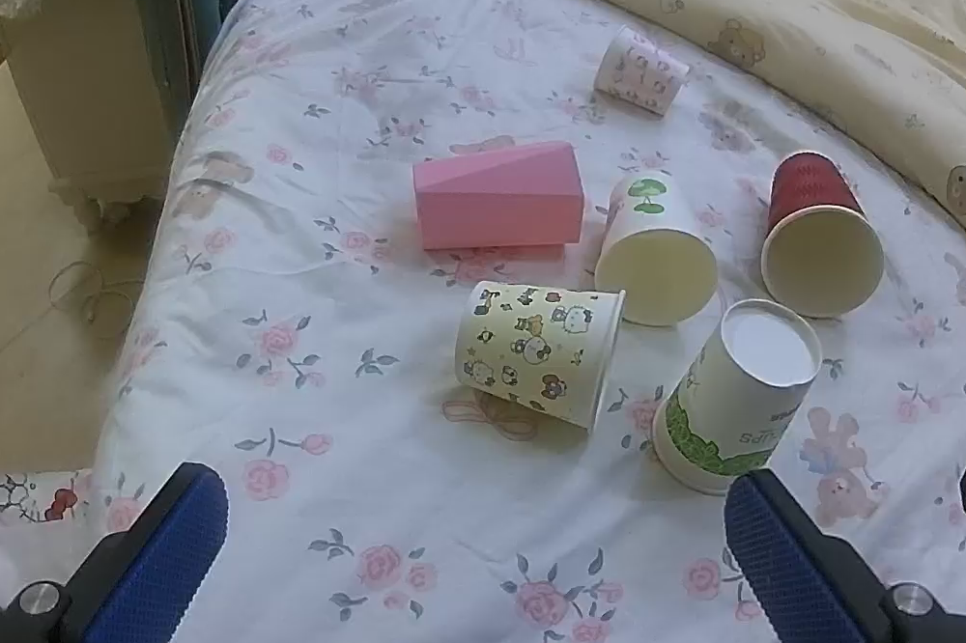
(1) Width of the cartoon cup at pixel (x=531, y=347) greater than 3.1 cm? Write 1 for yes and 0 for no.
Solution: 1
(2) Can you tell me whether the cartoon cup at pixel (x=531, y=347) or the white cup at pixel (x=655, y=255) is closer to the camera?
Solution: the cartoon cup
(3) Which is nearer to the camera, would you say: the red cup at pixel (x=821, y=255) or the flowered bed sheet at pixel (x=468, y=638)?
Solution: the flowered bed sheet
